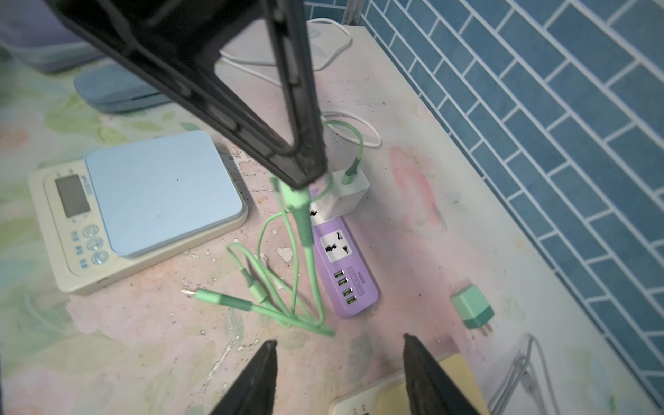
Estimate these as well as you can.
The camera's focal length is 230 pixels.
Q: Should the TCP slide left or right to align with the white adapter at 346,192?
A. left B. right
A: B. right
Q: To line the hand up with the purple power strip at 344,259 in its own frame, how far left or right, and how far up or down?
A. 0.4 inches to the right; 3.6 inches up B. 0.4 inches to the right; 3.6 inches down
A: B. 0.4 inches to the right; 3.6 inches down
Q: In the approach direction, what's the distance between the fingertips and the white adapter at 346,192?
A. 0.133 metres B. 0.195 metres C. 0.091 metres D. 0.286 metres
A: B. 0.195 metres
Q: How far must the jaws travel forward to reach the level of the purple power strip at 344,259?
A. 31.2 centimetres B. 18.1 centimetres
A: B. 18.1 centimetres
